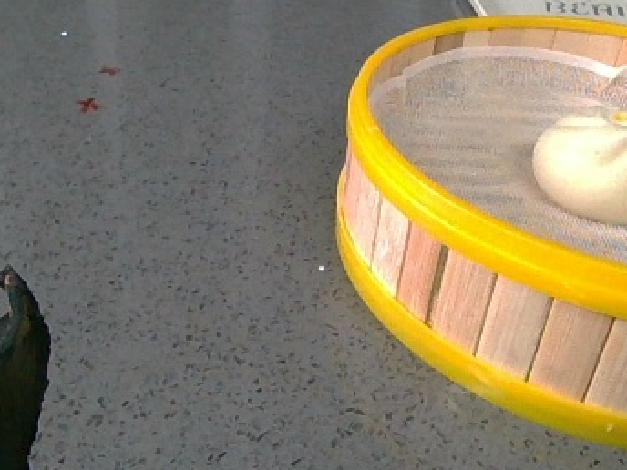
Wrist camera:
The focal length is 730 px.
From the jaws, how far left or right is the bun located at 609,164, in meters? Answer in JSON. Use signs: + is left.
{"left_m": -0.120}
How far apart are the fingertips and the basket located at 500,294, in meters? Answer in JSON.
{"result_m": 0.142}
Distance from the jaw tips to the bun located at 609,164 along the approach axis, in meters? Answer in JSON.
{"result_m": 0.170}
